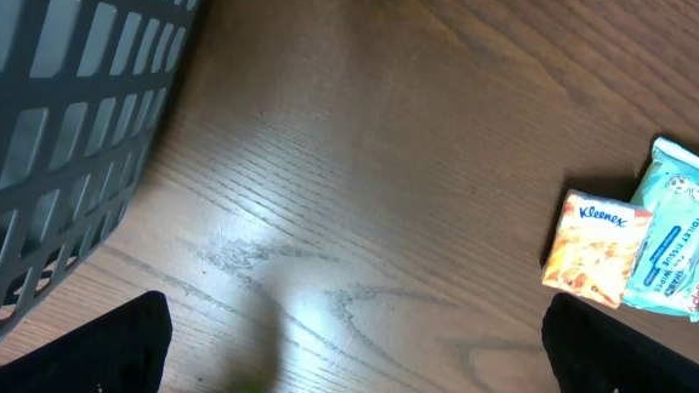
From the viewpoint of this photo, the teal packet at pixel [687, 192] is 0.282 meters away.
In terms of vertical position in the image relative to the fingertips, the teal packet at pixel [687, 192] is further up.
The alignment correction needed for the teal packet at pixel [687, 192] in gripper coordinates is 0.241 meters right and 0.063 meters down.
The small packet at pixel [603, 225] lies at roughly 0.281 meters from the camera.
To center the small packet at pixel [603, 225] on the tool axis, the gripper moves 0.179 meters right and 0.083 meters down.
